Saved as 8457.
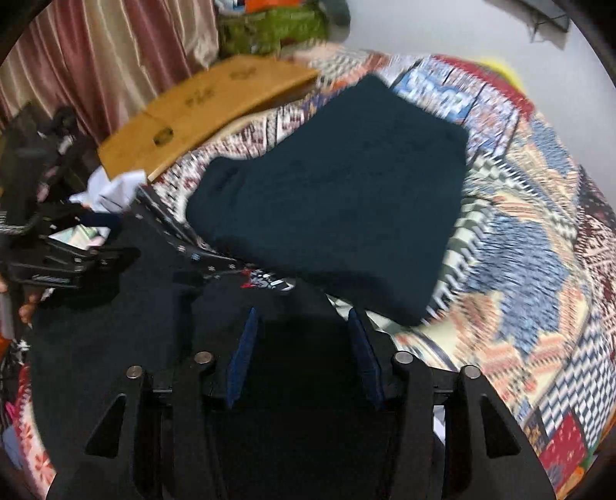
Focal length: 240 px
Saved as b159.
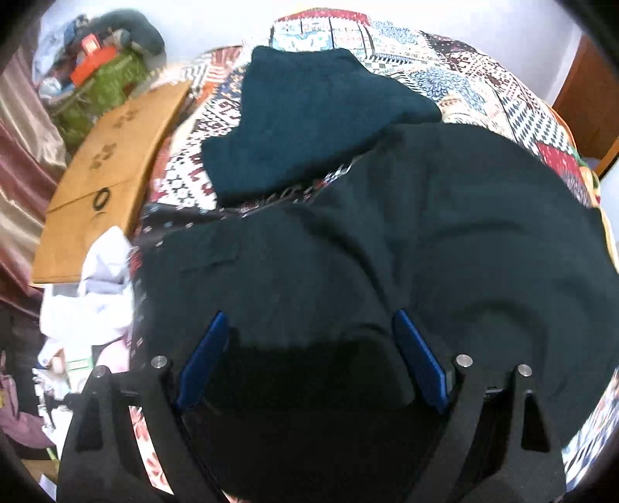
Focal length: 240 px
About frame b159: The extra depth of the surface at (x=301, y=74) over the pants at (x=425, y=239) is 7.1 in.
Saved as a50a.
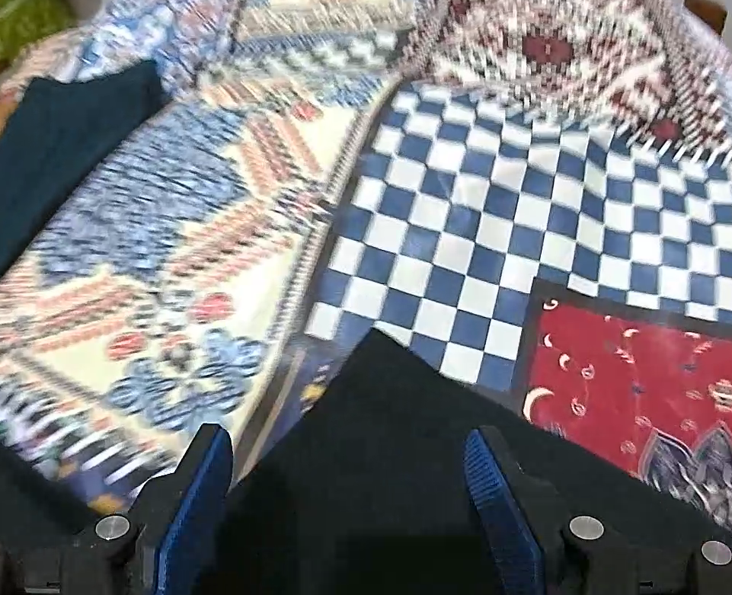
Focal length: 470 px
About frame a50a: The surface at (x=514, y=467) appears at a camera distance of 3.7 in.
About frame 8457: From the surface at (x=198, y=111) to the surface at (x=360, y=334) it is 20.4 in.
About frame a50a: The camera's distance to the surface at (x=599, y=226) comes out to 7.8 in.
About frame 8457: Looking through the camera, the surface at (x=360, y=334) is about 3.7 in away.
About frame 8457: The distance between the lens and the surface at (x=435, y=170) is 8.7 in.
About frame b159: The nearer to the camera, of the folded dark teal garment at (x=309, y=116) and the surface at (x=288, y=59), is the folded dark teal garment at (x=309, y=116).
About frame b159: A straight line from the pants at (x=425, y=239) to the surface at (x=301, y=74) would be 13.1 in long.
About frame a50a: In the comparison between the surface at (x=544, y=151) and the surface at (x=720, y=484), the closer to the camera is the surface at (x=720, y=484).
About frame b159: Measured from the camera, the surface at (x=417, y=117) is 7.4 in away.
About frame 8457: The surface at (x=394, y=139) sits 9.8 in from the camera.
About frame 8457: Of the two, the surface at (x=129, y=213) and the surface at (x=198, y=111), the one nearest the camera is the surface at (x=129, y=213).
